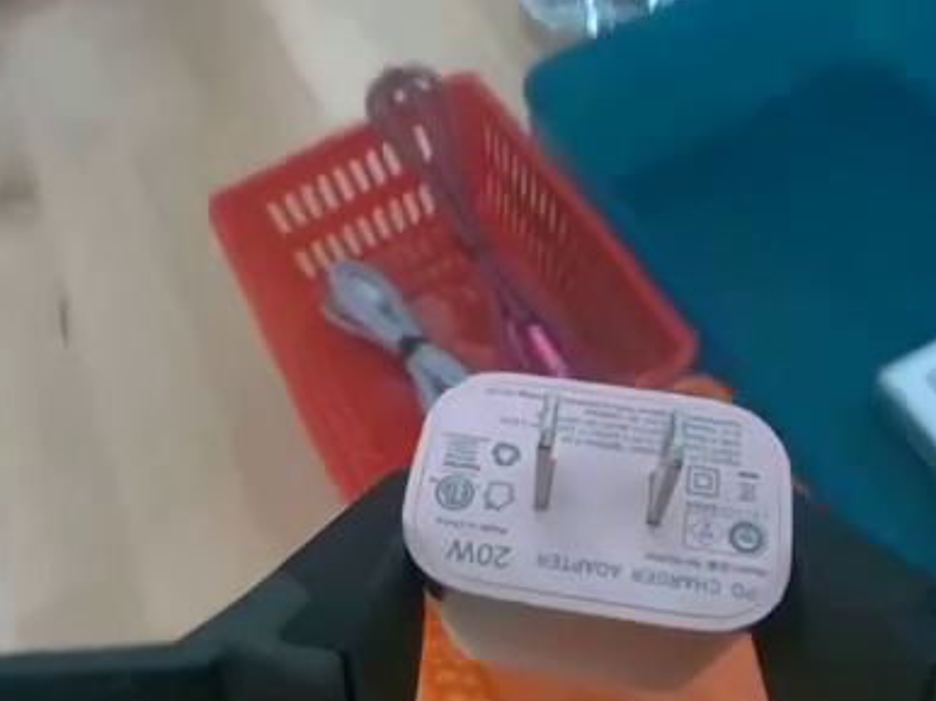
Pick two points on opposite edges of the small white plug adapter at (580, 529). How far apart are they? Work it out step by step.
True span ≈ 4.2 cm
Opposite edges: (403, 505), (790, 559)
Span in the image = √((790 - 403)² + (559 - 505)²) = 391 px
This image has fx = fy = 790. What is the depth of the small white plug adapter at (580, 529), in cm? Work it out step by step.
Depth = focal length × true span / span in the image = 790 × 4.2 / 391 = 8.5 cm
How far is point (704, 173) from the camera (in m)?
0.34
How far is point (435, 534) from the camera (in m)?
0.08
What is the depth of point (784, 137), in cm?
34.1
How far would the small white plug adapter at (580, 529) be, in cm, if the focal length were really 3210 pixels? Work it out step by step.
Depth = focal length × true span / span in the image = 3210 × 4.2 / 391 = 34.5 cm
